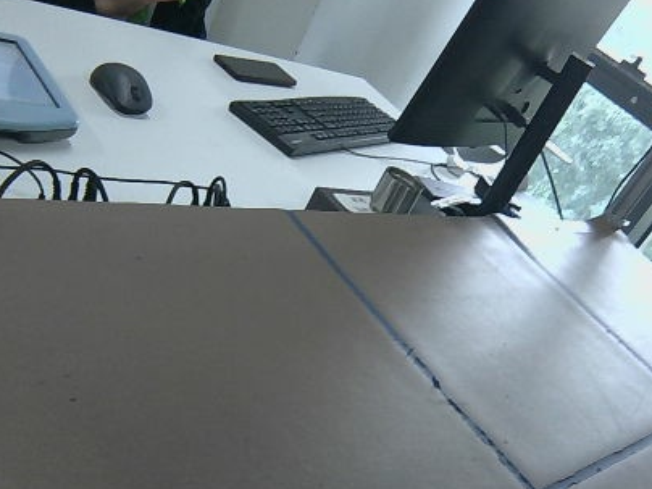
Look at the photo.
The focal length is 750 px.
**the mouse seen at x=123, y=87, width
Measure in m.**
0.092 m

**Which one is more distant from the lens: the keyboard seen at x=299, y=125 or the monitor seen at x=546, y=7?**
the keyboard

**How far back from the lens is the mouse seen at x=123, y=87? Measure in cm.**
103.7 cm

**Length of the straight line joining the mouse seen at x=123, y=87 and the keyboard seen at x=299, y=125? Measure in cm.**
31.9 cm

